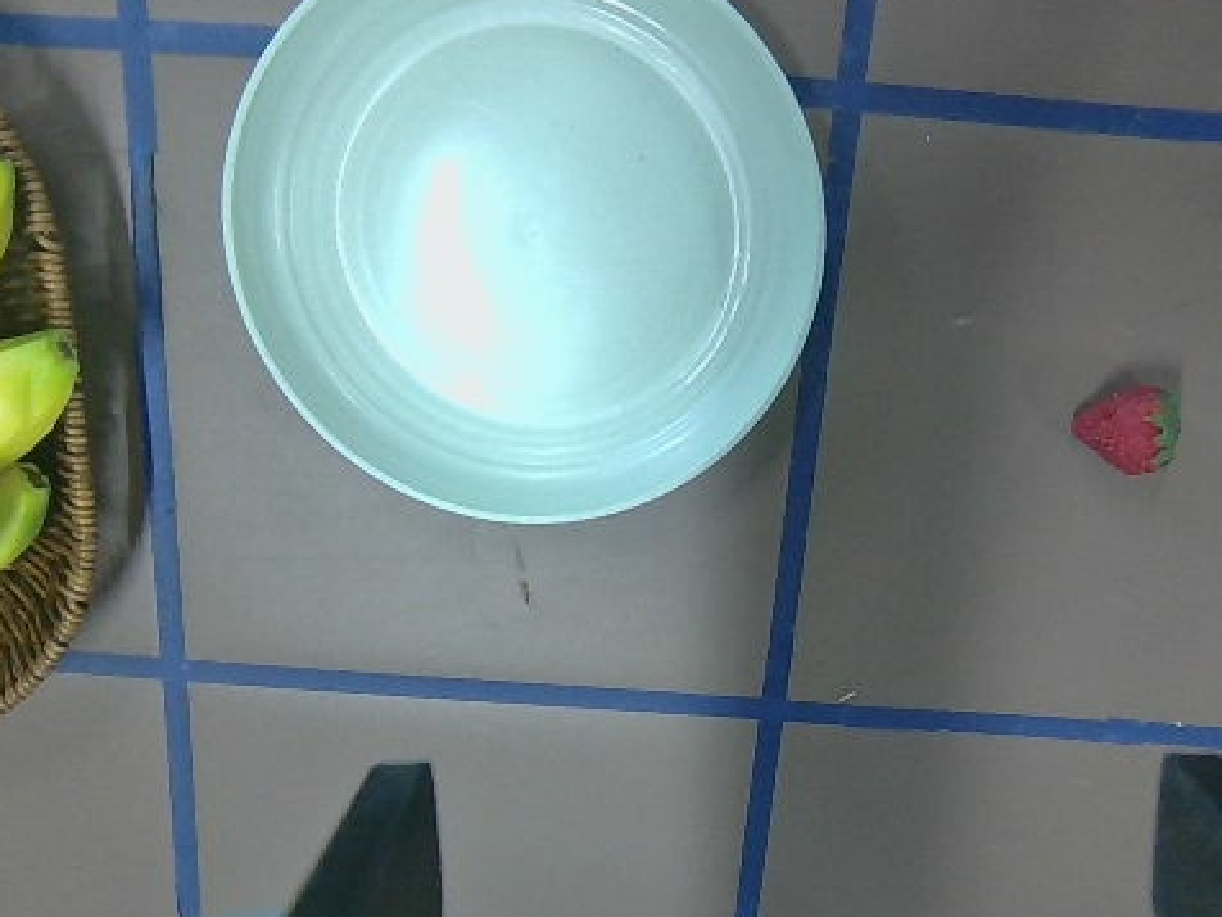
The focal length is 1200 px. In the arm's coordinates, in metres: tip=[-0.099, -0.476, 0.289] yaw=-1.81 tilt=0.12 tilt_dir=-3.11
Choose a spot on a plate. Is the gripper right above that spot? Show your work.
Plate: pixel (524, 201)
Going straight down, the gripper lands at: (731, 351)
Gap right in the picture ≈ -0.071 m
Gap up in the picture ≈ 0.053 m
Picture right, in the arm's axes = (cos(yaw), sin(yaw)) = (cos(-1.81), sin(-1.81)) = (-0.237, -0.972)
Picture up, in the arm's axes = (-sin(yaw), cos(yaw)) = (0.972, -0.237)
Move = gap right × picture right + gap up × picture up = -0.071 × (-0.237, -0.972) + 0.053 × (0.972, -0.237) = (0.068, 0.056) m
Target = tip + move = (-0.099, -0.476) + (0.068, 0.056) = (-0.031, -0.420) m
Distance to move = √(0.068² + 0.056²) = 0.088 m
Lined up (within 0.02 m)? 0.088 ≥ 0.02, so no
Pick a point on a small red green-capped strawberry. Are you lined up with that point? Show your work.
Small red green-capped strawberry: pixel (1130, 425)
Going straight down, the gripper lands at: (731, 351)
Gap right in the picture ≈ 0.139 m
Gap up in the picture ≈ -0.027 m
Picture right, in the arm's axes = (cos(yaw), sin(yaw)) = (cos(-1.81), sin(-1.81)) = (-0.237, -0.972)
Picture up, in the arm's axes = (-sin(yaw), cos(yaw)) = (0.972, -0.237)
Move = gap right × picture right + gap up × picture up = 0.139 × (-0.237, -0.972) + (-0.027) × (0.972, -0.237) = (-0.059, -0.129) m
Target = tip + move = (-0.099, -0.476) + (-0.059, -0.129) = (-0.158, -0.605) m
Distance to move = √((-0.059)² + (-0.129)²) = 0.142 m
Lined up (within 0.02 m)? 0.142 ≥ 0.02, so no
